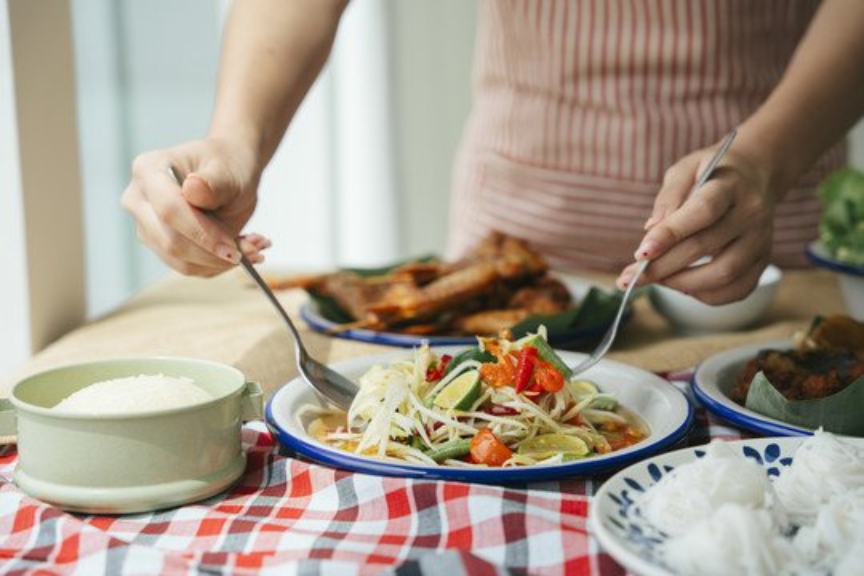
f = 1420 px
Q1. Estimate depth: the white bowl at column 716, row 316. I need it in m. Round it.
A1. 1.16

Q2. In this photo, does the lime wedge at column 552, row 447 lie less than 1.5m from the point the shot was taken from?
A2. Yep

